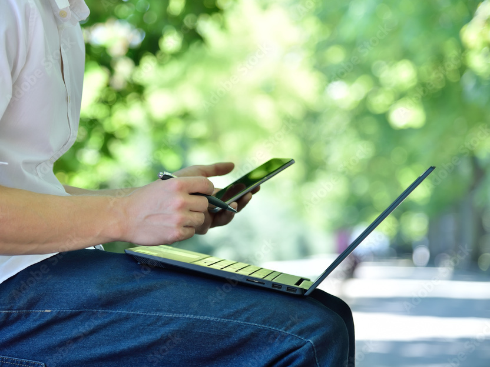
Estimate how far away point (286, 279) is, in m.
1.740
